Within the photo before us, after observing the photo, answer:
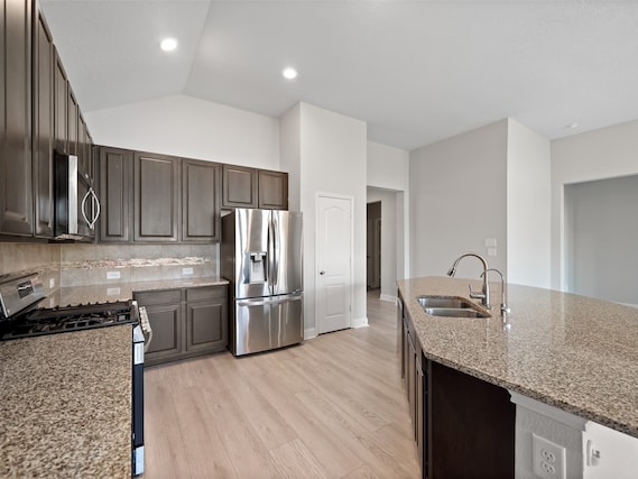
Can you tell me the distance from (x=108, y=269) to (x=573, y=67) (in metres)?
5.66

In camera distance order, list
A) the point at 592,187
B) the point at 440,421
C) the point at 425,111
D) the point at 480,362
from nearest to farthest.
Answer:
1. the point at 480,362
2. the point at 440,421
3. the point at 425,111
4. the point at 592,187

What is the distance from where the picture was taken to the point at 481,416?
45.3 inches

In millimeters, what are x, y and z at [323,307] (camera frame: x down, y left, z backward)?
(985, -68, -4077)

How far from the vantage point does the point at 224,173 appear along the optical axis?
144 inches

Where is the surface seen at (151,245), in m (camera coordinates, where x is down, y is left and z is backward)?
(0.07, 2.00, -3.43)

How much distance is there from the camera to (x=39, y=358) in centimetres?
113

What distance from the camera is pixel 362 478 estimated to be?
5.19 feet

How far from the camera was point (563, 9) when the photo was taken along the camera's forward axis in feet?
7.62

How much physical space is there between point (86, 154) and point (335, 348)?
3.21 m

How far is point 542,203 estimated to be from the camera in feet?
16.2

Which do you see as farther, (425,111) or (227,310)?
(425,111)

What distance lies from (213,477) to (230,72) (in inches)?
143

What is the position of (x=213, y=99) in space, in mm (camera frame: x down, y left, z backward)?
(-1880, 1411, -3825)

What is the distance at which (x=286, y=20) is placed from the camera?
2449 millimetres

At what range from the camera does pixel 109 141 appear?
329cm

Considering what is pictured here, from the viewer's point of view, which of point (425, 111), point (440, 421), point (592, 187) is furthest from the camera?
point (592, 187)

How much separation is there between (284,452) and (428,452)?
0.97 metres

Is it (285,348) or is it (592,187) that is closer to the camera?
(285,348)

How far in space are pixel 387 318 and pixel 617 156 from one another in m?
4.45

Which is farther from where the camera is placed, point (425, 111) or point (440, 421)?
point (425, 111)

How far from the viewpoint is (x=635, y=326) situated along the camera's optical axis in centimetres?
138

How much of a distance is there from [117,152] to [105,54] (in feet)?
3.69
